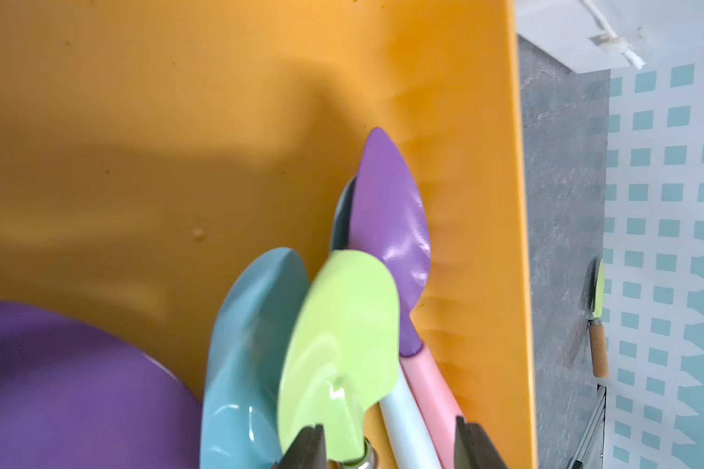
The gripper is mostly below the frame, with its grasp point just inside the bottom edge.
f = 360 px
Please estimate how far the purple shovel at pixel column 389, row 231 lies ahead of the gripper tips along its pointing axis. About 8.3 centimetres.
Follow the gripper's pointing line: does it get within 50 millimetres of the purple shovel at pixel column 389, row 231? Yes.
